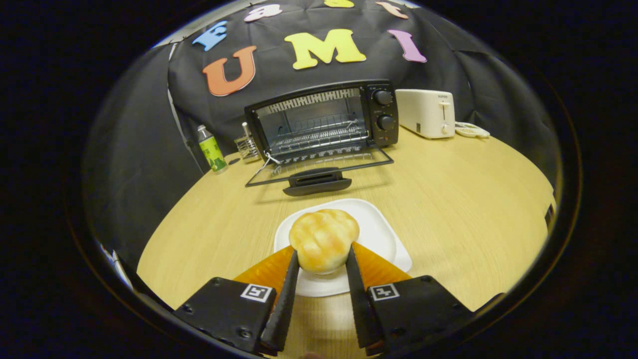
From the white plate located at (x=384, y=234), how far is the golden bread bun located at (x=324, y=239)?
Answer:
8.1 centimetres
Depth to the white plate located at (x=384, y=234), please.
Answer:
16.8 centimetres
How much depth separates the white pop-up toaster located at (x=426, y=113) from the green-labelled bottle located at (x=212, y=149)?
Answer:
13.1 centimetres
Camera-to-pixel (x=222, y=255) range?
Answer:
18.5 centimetres
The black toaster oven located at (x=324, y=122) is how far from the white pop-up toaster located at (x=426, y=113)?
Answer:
32.8 centimetres
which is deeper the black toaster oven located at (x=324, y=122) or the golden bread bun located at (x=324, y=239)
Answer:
the black toaster oven
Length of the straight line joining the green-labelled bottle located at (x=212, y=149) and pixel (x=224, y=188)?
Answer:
19.4 centimetres
